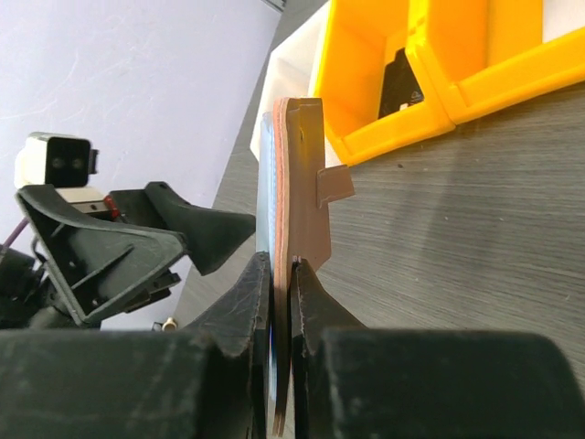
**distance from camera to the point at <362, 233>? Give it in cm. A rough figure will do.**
Its depth is about 38 cm.

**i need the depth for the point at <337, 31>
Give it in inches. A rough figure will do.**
16 in or so.

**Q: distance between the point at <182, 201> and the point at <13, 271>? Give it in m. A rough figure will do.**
Roughly 0.14 m in a straight line.

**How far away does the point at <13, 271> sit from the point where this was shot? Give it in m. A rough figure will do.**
Estimated at 0.31 m.

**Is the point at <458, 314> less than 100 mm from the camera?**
no

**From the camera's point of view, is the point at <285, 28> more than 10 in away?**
yes

